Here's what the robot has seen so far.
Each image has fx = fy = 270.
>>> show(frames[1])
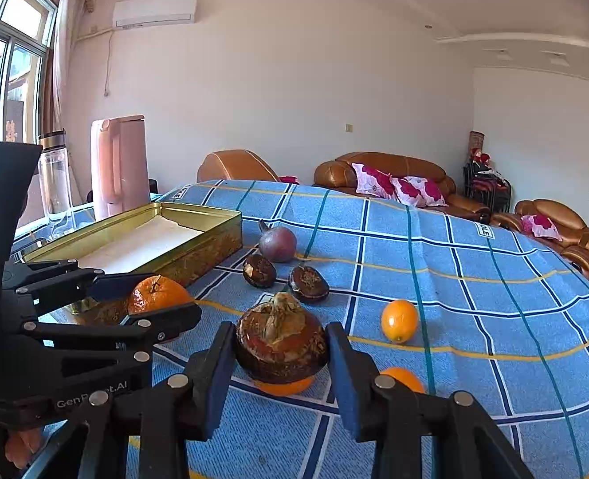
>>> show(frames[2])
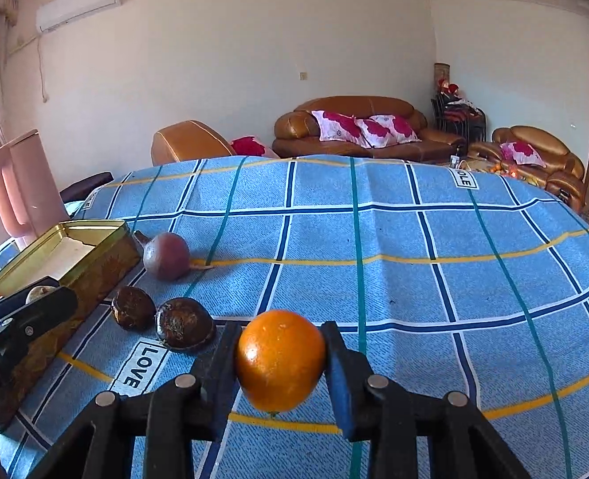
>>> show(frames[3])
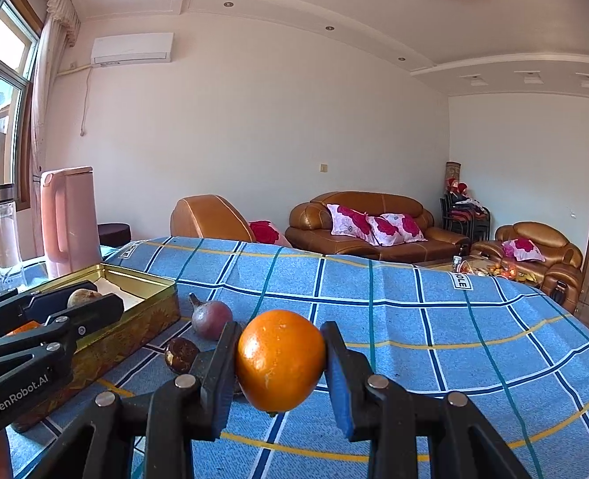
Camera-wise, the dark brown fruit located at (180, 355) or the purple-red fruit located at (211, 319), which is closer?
The dark brown fruit
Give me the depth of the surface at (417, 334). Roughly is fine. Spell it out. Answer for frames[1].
Twenty-three centimetres
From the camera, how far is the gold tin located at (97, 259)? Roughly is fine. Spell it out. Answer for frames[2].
Twenty-three centimetres
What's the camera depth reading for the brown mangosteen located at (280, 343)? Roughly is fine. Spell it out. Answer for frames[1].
Ten centimetres
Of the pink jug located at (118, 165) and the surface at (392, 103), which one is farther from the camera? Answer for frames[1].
The surface at (392, 103)
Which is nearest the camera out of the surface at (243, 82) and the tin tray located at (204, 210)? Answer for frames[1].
The tin tray located at (204, 210)
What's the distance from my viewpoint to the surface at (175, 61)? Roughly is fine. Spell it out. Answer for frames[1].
One hundred ninety-seven centimetres
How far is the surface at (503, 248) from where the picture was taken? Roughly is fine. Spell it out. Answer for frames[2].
Twenty-three centimetres
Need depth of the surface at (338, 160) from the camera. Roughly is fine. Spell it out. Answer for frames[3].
Three hundred five centimetres
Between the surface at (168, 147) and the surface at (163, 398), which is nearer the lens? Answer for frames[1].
The surface at (163, 398)
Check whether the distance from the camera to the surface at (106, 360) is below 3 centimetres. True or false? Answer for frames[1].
False
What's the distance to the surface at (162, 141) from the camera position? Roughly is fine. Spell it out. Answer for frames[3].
Two hundred twenty-one centimetres
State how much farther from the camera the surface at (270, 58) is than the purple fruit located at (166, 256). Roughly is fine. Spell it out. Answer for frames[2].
Two hundred five centimetres
